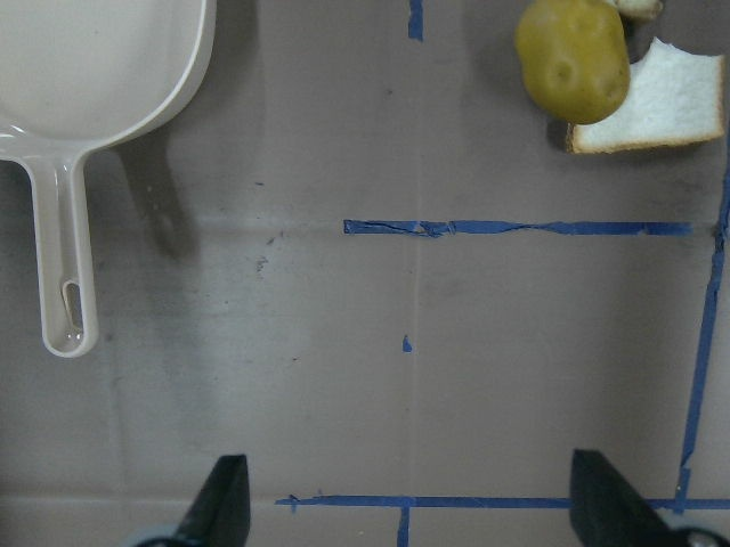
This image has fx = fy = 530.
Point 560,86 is 5.0 centimetres above the tabletop.
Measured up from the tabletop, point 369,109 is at 0.0 centimetres.
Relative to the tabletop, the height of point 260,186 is 0.0 centimetres.
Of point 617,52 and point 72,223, point 617,52 is lower.
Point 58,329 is 9.3 centimetres above the tabletop.
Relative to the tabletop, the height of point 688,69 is 1.6 centimetres.
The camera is 40.6 centimetres above the tabletop.
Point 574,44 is 5.4 centimetres above the tabletop.
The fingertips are 26.1 centimetres off the tabletop.
